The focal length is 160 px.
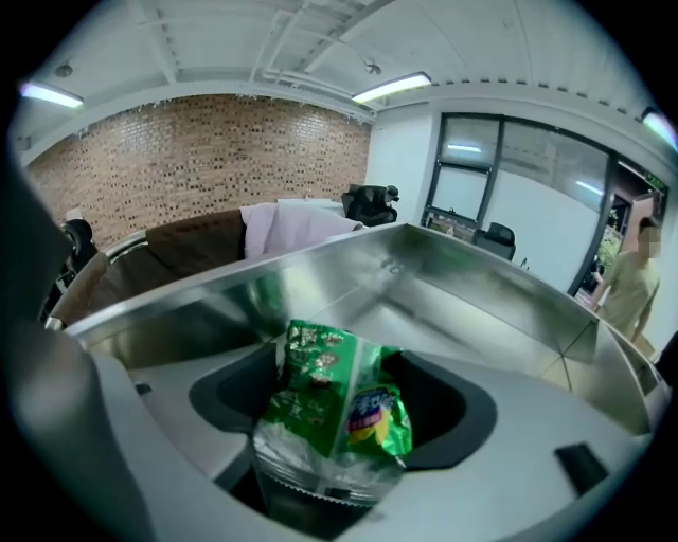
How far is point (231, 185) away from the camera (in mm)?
2004

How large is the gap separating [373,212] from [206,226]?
1226 millimetres

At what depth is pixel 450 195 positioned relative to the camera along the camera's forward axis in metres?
2.059

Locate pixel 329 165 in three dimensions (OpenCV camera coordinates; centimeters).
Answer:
(-16.0, -190.0, 259.8)

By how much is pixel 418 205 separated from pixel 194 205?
351.7 cm

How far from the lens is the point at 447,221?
2216mm

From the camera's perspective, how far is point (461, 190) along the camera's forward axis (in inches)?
75.05

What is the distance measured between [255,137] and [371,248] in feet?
9.304

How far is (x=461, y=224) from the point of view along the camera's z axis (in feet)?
6.712

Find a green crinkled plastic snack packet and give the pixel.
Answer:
[320,372]

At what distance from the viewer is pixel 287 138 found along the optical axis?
6.646 ft

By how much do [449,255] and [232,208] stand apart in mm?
2883

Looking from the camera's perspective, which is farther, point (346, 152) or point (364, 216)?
point (346, 152)

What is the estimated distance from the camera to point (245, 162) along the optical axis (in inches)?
76.04

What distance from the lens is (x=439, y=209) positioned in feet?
7.433

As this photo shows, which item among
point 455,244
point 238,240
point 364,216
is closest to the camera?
point 455,244

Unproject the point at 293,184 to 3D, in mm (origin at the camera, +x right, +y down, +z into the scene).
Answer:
(-765, -1467, 2495)

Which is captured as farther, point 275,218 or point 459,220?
point 459,220
